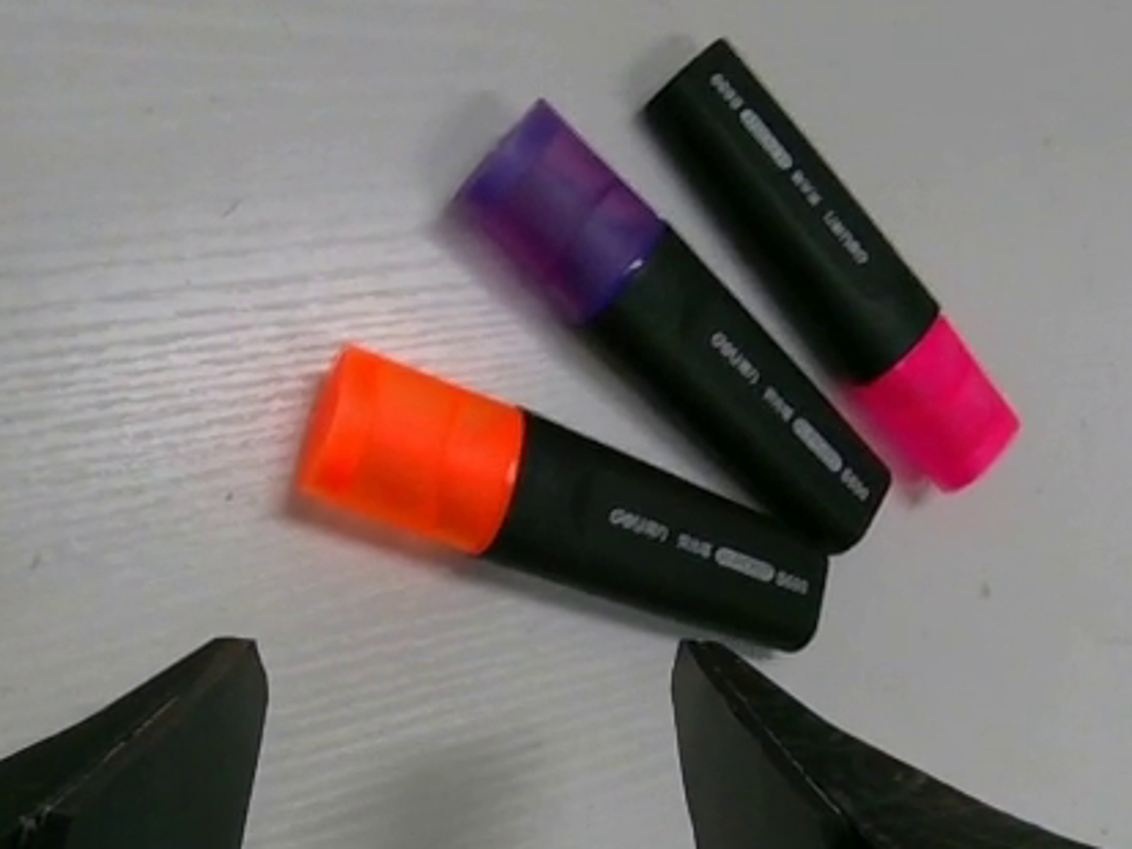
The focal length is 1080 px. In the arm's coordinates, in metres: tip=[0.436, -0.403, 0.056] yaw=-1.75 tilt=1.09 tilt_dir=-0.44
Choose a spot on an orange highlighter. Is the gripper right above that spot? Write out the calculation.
Orange highlighter: pixel (417, 453)
Going straight down, the gripper lands at: (379, 667)
Gap right in the image ≈ 0.001 m
Gap up in the image ≈ 0.034 m
Image right, in the arm's axes = (cos(yaw), sin(yaw)) = (cos(-1.75), sin(-1.75)) = (-0.178, -0.984)
Image up, in the arm's axes = (-sin(yaw), cos(yaw)) = (0.984, -0.178)
Move = gap right × image right + gap up × image up = 0.001 × (-0.178, -0.984) + 0.034 × (0.984, -0.178) = (0.033, -0.007) m
Target = tip + move = (0.436, -0.403) + (0.033, -0.007) = (0.469, -0.410) m
Length of the move = √(0.033² + (-0.007)²) = 0.034 m
Lined up (within 0.02 m)? 0.034 ≥ 0.02, so no
